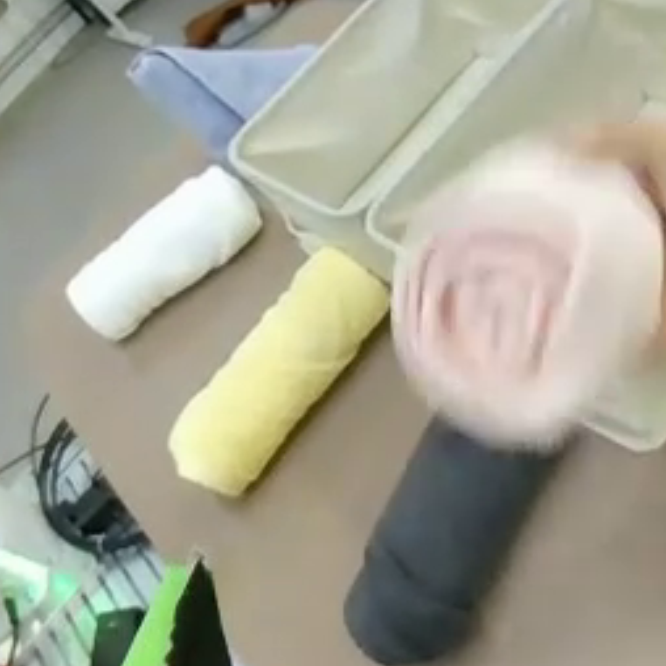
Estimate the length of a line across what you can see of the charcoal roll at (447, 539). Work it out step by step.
Actual span ≈ 8.5 cm
Endpoints: (386, 507), (502, 568)
Span in pixels = √((502 − 386)² + (568 − 507)²) = 131 px
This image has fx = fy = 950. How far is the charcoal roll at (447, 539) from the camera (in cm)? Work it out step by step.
Distance = focal length × actual span / span in pixels = 950 × 8.5 / 131 = 61.6 cm
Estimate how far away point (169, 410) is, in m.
0.872
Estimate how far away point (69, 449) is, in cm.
113.1
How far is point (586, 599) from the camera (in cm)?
57.3
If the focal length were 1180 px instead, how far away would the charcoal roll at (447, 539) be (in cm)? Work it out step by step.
Distance = focal length × actual span / span in pixels = 1180 × 8.5 / 131 = 76.6 cm
